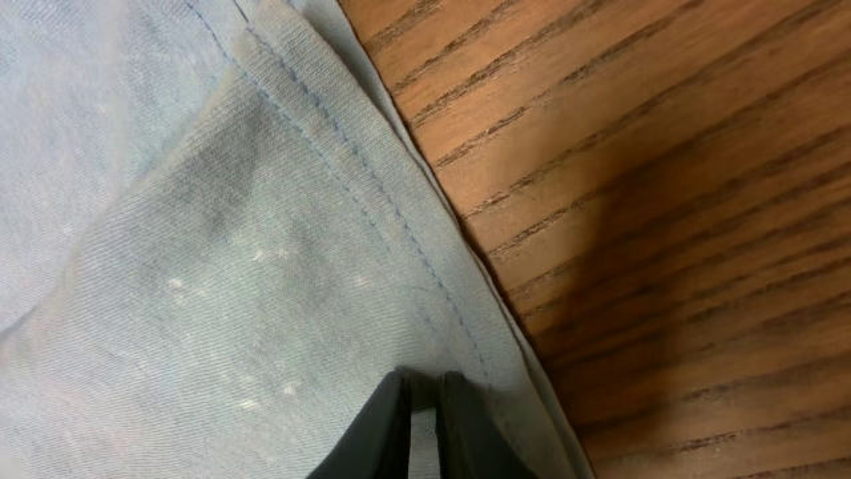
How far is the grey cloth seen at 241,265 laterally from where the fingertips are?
Probably 1.7 inches left.
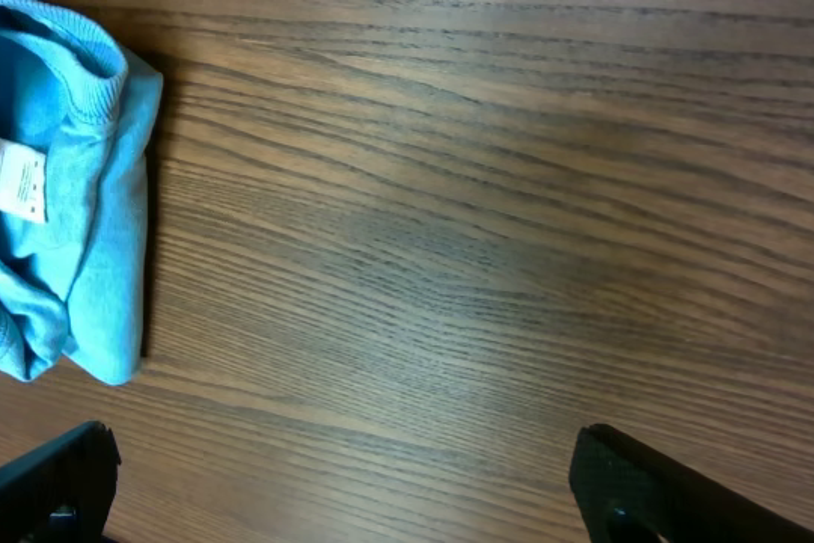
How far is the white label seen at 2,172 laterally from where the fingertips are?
Probably 5.1 inches left.
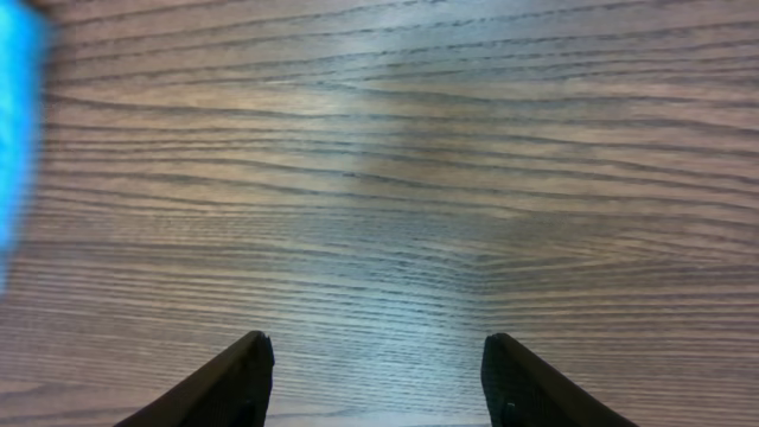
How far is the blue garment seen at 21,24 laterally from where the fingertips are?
Probably 5.9 inches left.
